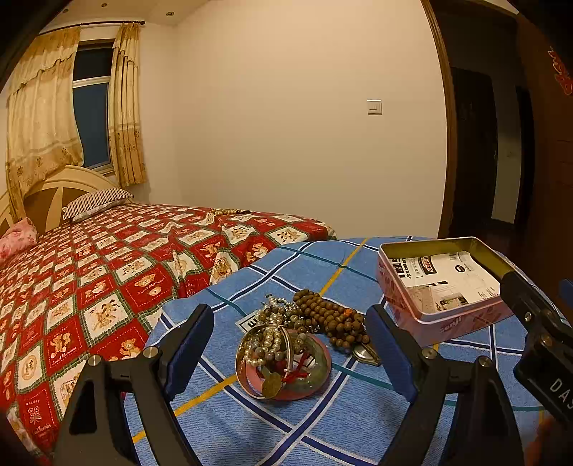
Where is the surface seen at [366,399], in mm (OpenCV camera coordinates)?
(62, 123, 139)

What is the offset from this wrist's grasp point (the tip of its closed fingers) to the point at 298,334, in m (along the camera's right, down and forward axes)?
(0.009, 0.043, 0.056)

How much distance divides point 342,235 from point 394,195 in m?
0.448

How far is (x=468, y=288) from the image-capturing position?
232mm

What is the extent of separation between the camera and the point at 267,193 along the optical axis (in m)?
1.607

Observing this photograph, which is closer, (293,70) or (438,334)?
(438,334)

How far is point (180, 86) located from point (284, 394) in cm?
244.8

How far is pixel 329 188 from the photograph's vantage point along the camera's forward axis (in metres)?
1.366

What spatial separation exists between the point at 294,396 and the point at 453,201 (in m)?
1.355

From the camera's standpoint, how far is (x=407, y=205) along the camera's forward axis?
116.5 centimetres

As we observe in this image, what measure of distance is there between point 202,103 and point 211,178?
0.718 meters

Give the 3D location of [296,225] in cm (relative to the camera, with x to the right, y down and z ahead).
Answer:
(2.0, -5.4, 54.9)

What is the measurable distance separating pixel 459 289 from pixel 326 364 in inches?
8.83

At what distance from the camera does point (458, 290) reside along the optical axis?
23.3 cm

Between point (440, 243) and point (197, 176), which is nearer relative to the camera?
point (440, 243)

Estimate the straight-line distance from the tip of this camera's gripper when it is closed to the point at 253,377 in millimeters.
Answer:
89

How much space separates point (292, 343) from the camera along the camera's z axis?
0.174m

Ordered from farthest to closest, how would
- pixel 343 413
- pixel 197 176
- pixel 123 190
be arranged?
pixel 197 176 → pixel 123 190 → pixel 343 413

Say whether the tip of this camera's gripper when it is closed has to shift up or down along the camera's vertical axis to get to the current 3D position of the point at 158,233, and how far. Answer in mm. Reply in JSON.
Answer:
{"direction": "up", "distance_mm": 75}

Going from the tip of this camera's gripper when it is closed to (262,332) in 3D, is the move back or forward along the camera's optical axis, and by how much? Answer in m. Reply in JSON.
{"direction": "forward", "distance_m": 0.063}

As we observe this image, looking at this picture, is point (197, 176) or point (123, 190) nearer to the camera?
point (123, 190)

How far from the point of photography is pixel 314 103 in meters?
1.164

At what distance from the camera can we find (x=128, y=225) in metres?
0.710

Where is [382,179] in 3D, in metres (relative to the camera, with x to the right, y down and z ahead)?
(0.551, -0.401, 1.176)

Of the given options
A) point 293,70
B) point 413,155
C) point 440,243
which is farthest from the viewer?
point 293,70

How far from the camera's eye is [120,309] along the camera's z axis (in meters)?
0.244

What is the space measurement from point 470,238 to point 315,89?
129.3 cm
